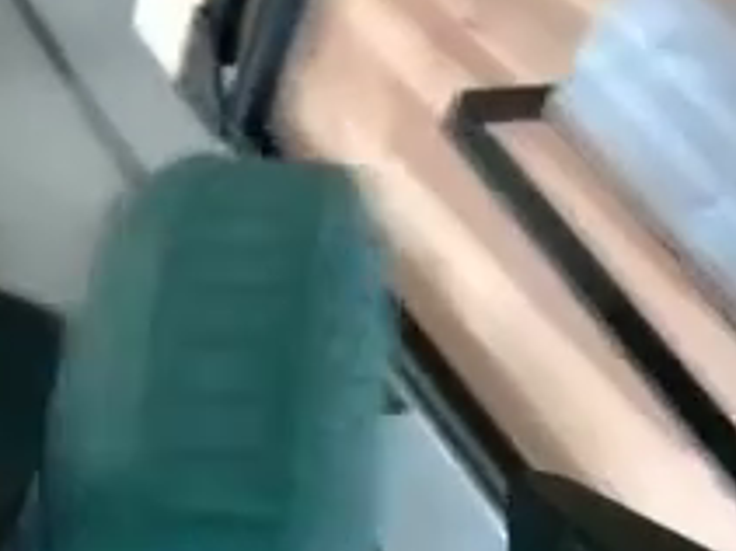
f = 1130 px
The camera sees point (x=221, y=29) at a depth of 69 cm.
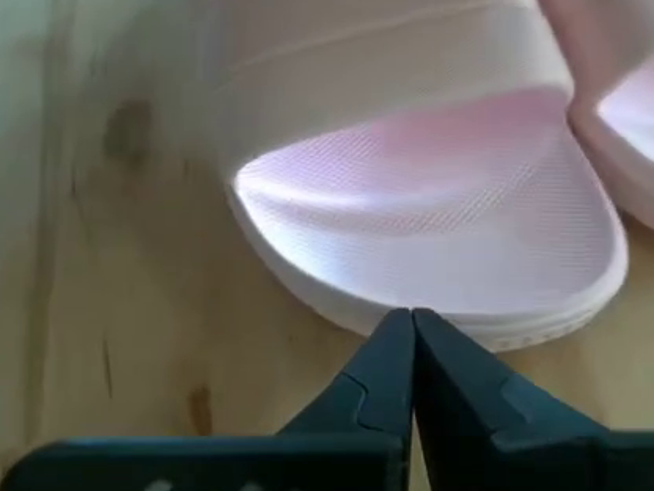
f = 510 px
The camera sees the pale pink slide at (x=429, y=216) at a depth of 13 cm.
